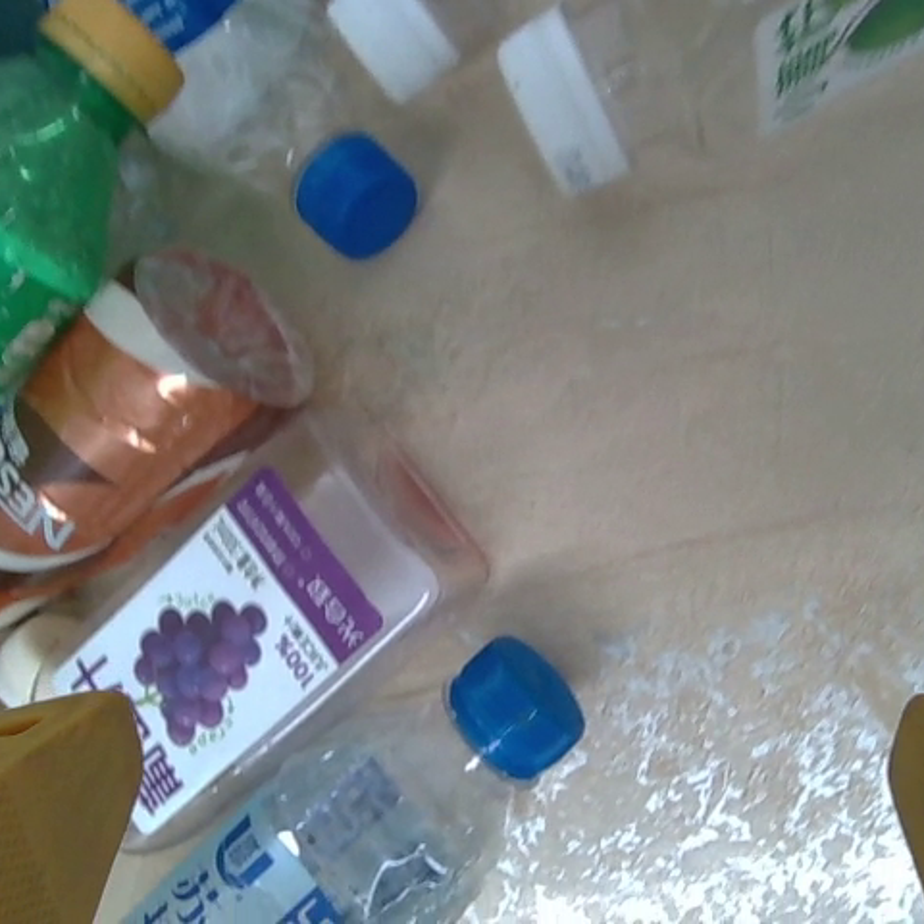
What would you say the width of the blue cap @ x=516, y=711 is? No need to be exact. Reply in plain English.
That'd be about 0.03 m.
